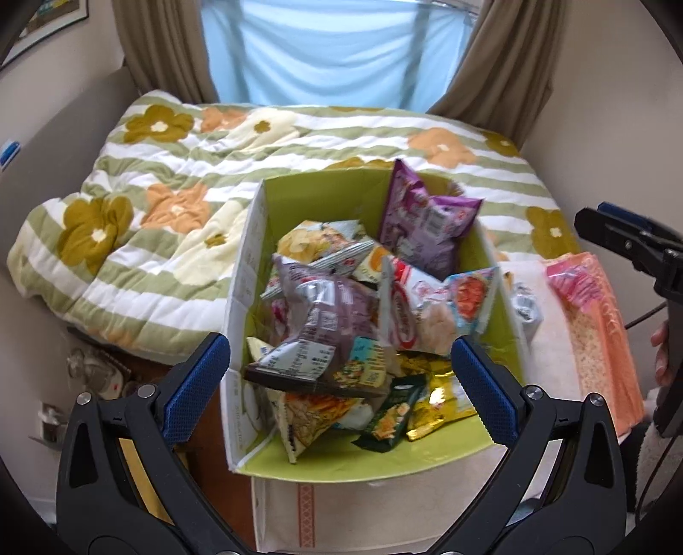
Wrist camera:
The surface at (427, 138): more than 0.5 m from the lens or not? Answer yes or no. yes
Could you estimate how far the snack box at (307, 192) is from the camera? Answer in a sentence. By my estimate, the snack box at (307, 192) is 0.314 m from the camera.
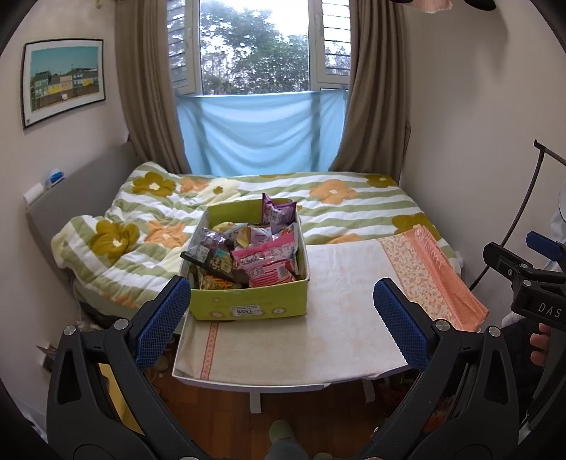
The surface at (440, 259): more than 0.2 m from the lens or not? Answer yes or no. yes
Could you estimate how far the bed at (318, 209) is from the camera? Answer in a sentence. By my estimate, the bed at (318, 209) is 1.135 m from the camera.
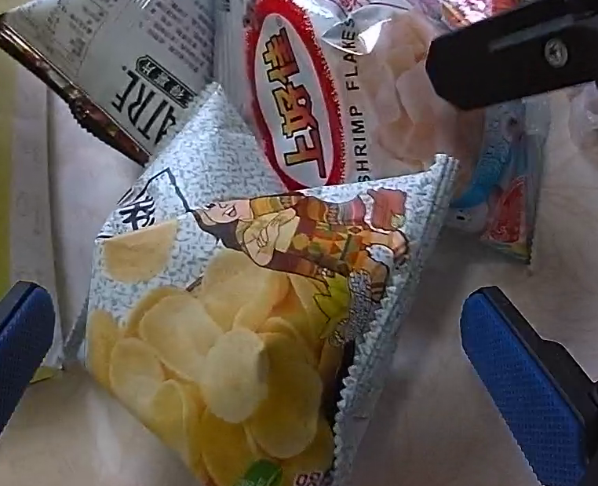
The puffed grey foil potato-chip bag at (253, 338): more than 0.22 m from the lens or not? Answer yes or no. no
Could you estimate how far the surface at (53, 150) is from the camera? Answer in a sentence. By my estimate, the surface at (53, 150) is 0.214 m from the camera.
